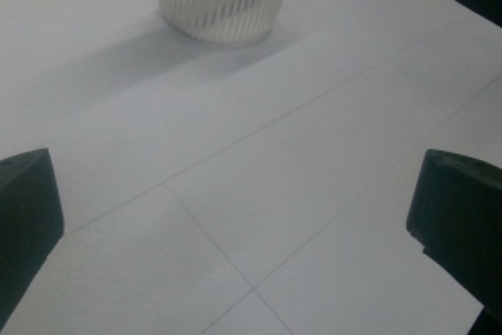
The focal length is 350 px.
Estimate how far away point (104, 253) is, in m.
0.208
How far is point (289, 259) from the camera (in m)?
0.230
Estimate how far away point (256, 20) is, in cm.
33.1
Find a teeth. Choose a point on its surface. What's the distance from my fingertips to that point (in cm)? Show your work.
Where the fingertips would meet: pixel (227, 179), depth ≈ 10.8 cm
Teeth: pixel (233, 21), depth ≈ 32.1 cm
Forward = object depth − fingertip depth = 32.1 − 10.8 = 21.3 cm
Right of the fingertips ≈ 1.5 cm
Down from the fingertips ≈ -15.4 cm
Straight-line distance = √(forward² + right² + down²) = √(21.3² + 1.5² + (-15.4)²) = 26.3 cm
